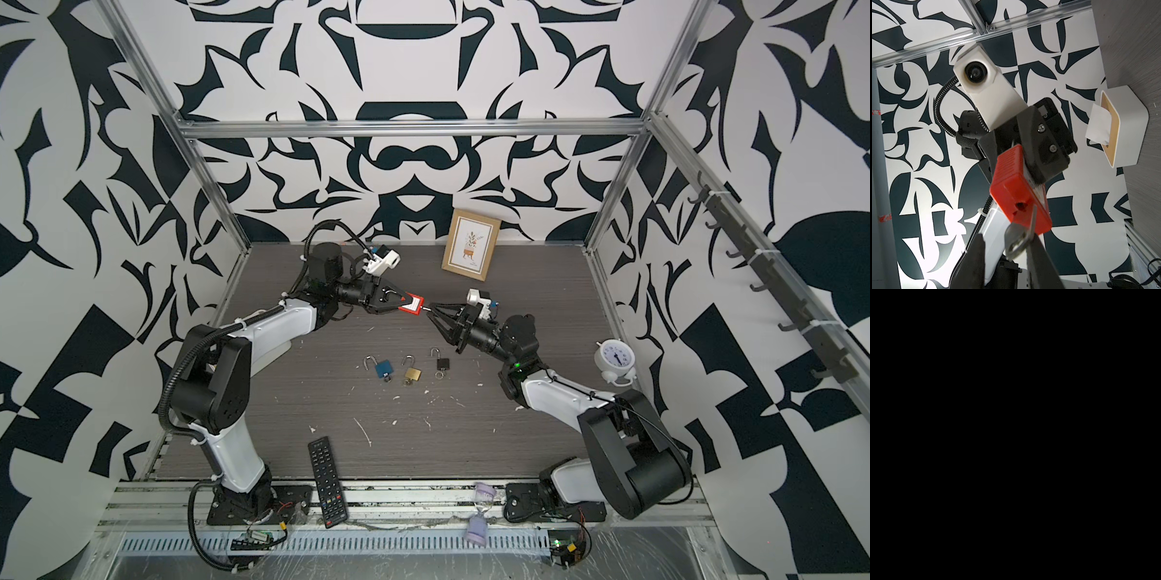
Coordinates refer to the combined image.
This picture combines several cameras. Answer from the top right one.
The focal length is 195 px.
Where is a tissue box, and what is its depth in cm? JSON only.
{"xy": [1124, 129], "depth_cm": 44.3}
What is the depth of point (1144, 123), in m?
0.43
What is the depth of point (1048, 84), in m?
0.75
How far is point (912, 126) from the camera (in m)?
0.85
